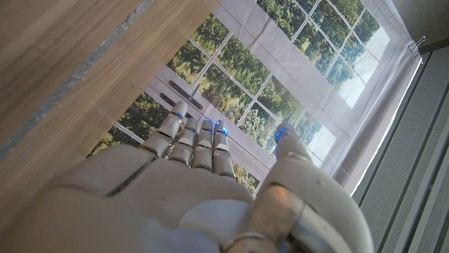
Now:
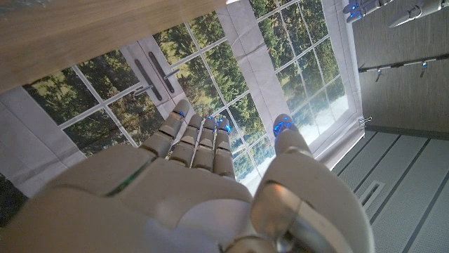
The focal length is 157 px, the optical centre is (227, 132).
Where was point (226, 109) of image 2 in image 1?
[255, 102]
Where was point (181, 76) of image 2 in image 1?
[203, 90]
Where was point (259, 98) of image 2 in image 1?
[284, 75]
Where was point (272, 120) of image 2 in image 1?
[307, 92]
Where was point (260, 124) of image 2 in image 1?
[295, 102]
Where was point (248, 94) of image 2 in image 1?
[272, 77]
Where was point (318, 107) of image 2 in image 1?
[352, 56]
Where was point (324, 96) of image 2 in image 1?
[355, 40]
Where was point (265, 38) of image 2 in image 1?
[269, 12]
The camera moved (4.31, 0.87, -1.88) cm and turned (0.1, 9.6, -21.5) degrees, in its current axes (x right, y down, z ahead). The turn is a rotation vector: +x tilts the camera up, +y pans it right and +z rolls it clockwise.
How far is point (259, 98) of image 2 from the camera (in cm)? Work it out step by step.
Same point in image 1: (284, 75)
Lens distortion: small, but non-square pixels can throw off triangulation
Depth ≈ 65.2 cm
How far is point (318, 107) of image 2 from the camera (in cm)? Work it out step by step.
Same point in image 1: (352, 56)
Lens distortion: small, but non-square pixels can throw off triangulation
Depth ≈ 79.6 cm
